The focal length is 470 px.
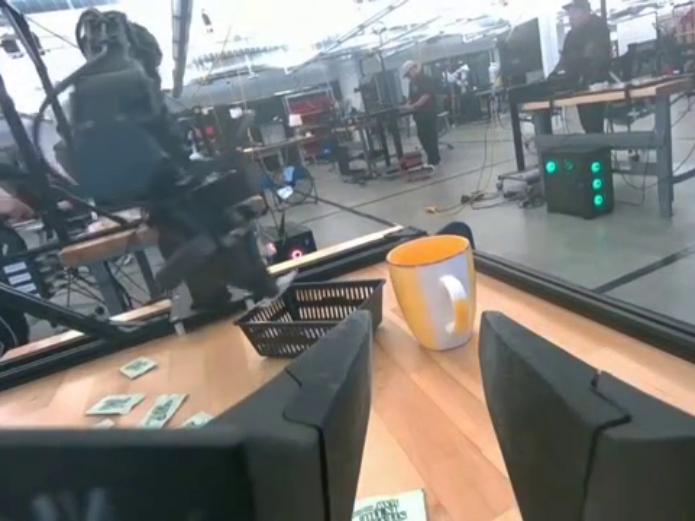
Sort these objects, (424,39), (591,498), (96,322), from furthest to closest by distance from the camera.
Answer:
1. (424,39)
2. (96,322)
3. (591,498)

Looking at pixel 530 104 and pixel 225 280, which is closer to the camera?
pixel 225 280

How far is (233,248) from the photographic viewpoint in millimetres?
484

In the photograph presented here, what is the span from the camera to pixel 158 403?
20.91 inches

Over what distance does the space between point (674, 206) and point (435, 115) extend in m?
2.657

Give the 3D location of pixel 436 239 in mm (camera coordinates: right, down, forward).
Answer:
(99, -23, 515)

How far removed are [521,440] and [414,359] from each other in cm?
40.4

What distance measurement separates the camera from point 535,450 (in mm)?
79

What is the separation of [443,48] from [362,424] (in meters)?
5.253

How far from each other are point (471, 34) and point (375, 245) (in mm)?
4625

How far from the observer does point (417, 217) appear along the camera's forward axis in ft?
12.050

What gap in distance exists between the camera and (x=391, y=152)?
506.2cm

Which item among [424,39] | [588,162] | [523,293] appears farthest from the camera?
[424,39]

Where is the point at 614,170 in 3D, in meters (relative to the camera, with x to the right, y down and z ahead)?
(1.935, -0.657, 3.243)

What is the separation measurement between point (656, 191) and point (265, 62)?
3.667 meters

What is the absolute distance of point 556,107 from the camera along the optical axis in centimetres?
308.2

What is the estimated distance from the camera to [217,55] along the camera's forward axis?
4585 millimetres

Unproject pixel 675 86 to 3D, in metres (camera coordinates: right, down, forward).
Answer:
(1.942, -1.035, 2.608)

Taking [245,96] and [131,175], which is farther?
[245,96]

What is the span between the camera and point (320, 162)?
198.58 inches

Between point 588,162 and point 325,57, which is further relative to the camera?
point 325,57

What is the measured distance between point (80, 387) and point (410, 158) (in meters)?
4.739

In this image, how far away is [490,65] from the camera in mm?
4781
